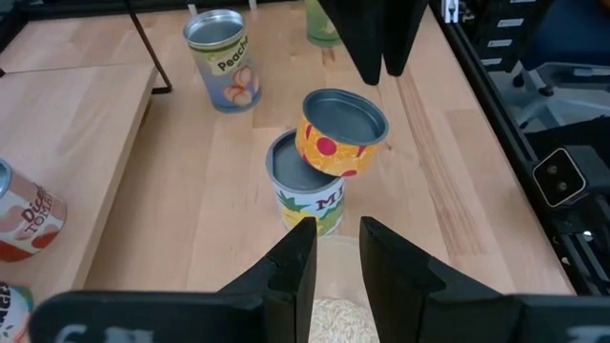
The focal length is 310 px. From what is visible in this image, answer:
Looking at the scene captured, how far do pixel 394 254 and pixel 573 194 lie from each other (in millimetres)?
275

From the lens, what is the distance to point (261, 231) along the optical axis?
29.8cm

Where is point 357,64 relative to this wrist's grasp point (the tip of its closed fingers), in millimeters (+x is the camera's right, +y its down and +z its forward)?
(24, -95, 102)

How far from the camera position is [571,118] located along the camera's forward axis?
1225 millimetres

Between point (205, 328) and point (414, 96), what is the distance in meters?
0.403

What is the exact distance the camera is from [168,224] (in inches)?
12.08

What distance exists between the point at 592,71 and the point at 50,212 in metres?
1.303

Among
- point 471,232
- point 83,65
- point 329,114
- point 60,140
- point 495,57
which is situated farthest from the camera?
point 495,57

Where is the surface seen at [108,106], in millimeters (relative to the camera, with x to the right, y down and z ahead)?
(-224, -77, 343)

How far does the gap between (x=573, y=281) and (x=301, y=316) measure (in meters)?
0.305

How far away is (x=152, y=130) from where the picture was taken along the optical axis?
38.3cm

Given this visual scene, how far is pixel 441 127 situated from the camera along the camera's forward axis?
36.2 cm

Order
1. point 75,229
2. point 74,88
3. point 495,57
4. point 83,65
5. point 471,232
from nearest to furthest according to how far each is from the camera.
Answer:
1. point 75,229
2. point 471,232
3. point 74,88
4. point 83,65
5. point 495,57

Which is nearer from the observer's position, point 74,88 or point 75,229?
point 75,229

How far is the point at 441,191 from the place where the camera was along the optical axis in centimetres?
31.3

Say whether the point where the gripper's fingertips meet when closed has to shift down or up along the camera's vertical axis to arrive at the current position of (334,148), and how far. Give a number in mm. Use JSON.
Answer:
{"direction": "up", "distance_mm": 37}

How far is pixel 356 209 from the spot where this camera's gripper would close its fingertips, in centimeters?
20.2

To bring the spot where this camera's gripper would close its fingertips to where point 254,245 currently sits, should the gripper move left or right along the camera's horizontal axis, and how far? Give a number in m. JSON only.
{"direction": "left", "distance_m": 0.061}

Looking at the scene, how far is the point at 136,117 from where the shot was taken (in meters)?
0.336

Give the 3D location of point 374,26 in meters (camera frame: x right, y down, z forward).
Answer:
(0.040, -0.091, 0.187)

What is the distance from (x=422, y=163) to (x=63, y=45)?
0.591 meters

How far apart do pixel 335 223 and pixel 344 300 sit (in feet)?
0.219

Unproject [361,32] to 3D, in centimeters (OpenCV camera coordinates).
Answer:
(3.4, -9.0, 19.4)

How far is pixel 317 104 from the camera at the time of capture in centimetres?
23.1

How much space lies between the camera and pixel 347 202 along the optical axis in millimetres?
312

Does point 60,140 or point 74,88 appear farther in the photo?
point 74,88

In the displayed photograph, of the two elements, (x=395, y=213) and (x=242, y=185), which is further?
(x=242, y=185)
